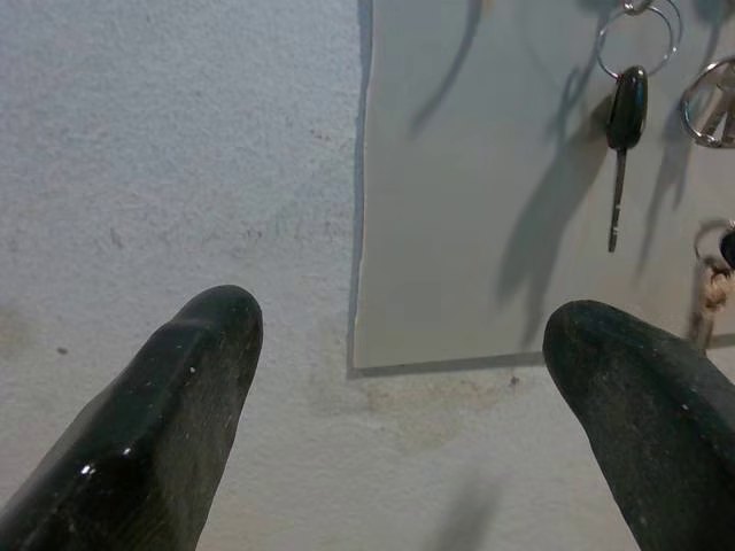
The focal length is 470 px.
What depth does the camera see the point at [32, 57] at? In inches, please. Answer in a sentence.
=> Relative to the camera, the point at [32, 57] sits at a depth of 6.1 inches.
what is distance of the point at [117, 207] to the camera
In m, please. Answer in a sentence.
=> The z-distance from the camera to the point at [117, 207] is 0.177 meters.
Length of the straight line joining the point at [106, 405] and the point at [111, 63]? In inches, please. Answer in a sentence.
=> The real-world distance between the point at [106, 405] and the point at [111, 63] is approximately 5.8 inches.
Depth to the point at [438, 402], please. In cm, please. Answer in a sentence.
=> The depth of the point at [438, 402] is 24.5 centimeters.
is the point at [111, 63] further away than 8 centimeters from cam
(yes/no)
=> Yes
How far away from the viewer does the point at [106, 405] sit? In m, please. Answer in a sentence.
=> The camera is separated from the point at [106, 405] by 0.061 meters.
